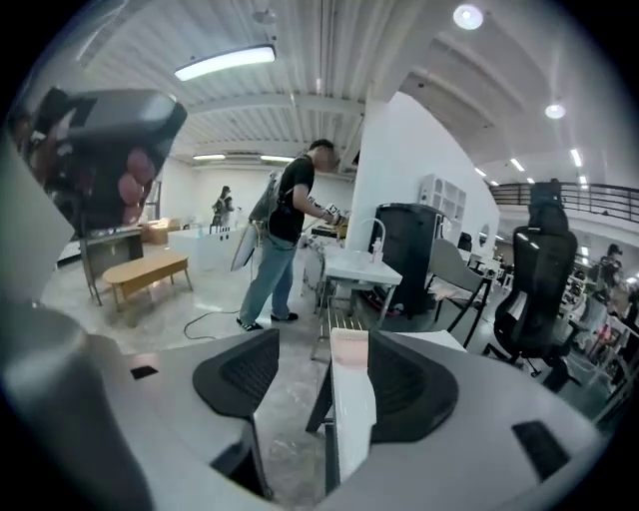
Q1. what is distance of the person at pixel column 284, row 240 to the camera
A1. around 1.07 meters

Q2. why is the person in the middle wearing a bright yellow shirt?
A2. the shirt is actually black, not yellow.

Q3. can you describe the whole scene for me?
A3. it's a fisheye view of a bright, open indoor space with white walls and a ribbed ceiling with long lights. a person in a black top and jeans stands near the middle by a white table, with a low wooden table off to the left and black chairs on the right. grey and black parts of the gripper fill the bottom of the view.

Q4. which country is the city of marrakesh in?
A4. morocco

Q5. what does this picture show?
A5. a wide fisheye shot of a large white workspace where someone stands by a small white table, with chairs and other furniture around.

